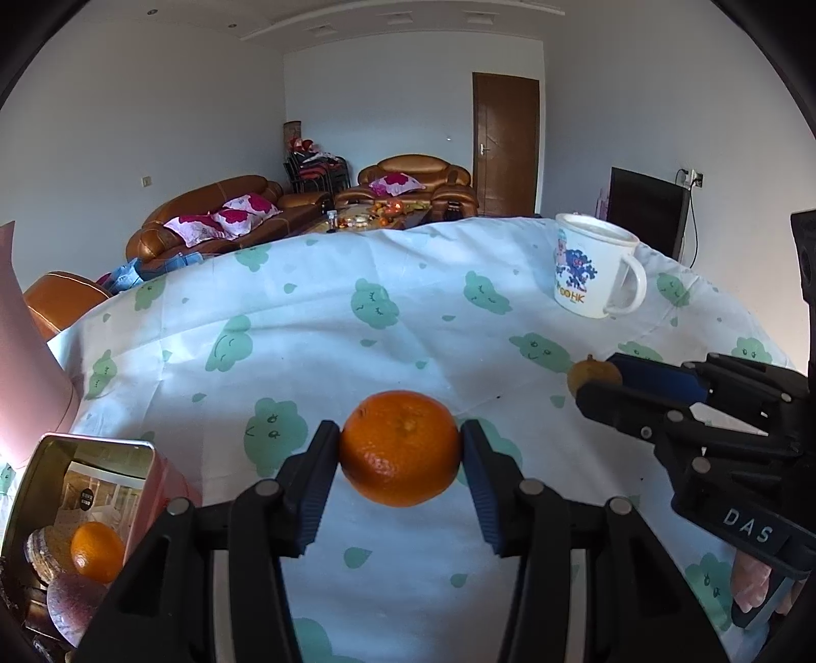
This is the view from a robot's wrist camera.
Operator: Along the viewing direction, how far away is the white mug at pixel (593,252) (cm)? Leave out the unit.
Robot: 25.2
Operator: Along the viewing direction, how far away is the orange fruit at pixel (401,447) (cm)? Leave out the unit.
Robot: 10.0
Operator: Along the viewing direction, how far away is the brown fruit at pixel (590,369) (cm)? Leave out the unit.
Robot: 12.5
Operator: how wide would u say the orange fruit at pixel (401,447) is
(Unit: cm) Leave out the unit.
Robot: 4.3
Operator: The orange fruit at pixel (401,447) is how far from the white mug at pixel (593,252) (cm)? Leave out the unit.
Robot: 27.4
